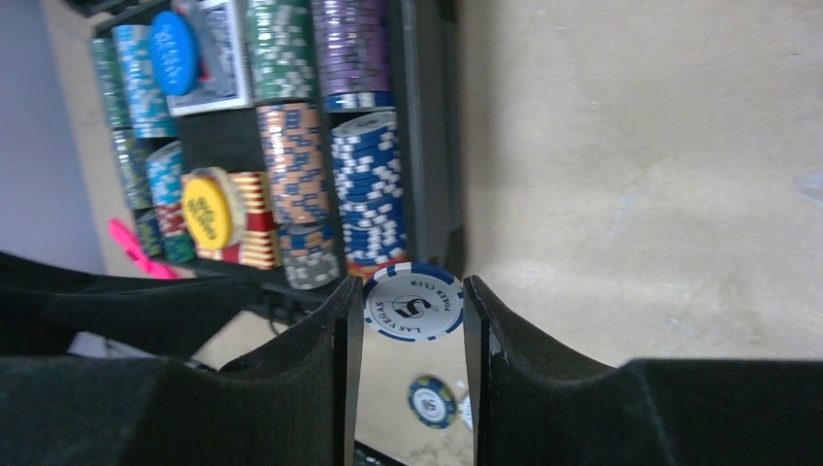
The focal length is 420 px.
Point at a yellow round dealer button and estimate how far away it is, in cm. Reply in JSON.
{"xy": [207, 213], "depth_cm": 28.0}
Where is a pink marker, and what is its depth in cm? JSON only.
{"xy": [121, 233], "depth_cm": 52.7}
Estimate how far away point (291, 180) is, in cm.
23.9
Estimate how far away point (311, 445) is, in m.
0.07
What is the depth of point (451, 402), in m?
0.30
